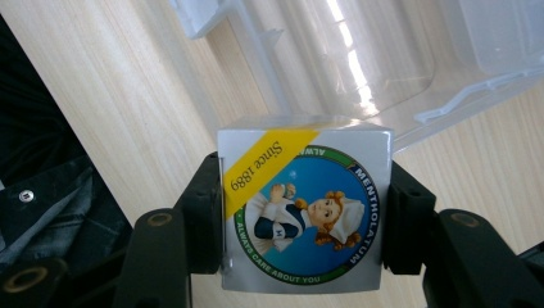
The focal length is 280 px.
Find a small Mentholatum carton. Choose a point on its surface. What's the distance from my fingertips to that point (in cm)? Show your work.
Where the fingertips would meet: at (293, 170), depth ~ 11.2 cm
Small Mentholatum carton: at (307, 163), depth ~ 7.8 cm
Ahead = object depth - fingertip depth = 7.8 - 11.2 = -3.4 cm
Right of the fingertips ~ 0.1 cm
Down from the fingertips ~ -0.4 cm
Distance = sqrt(ahead**2 + right**2 + down**2) = sqrt((-3.4)**2 + 0.1**2 + (-0.4)**2) = 3.4 cm
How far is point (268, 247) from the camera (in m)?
0.08
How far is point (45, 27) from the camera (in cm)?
23.2
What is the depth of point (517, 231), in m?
0.33
